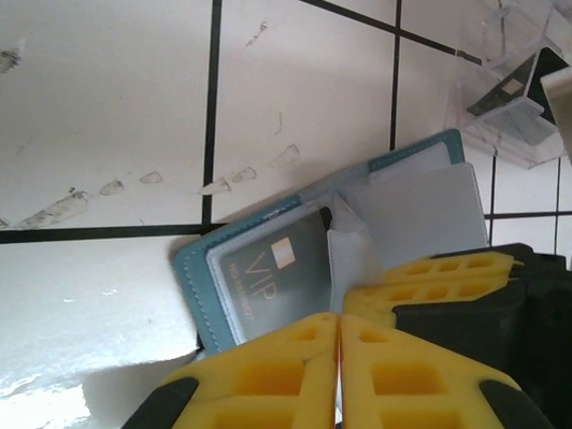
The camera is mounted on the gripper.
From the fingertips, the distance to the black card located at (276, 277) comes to nine centimetres.
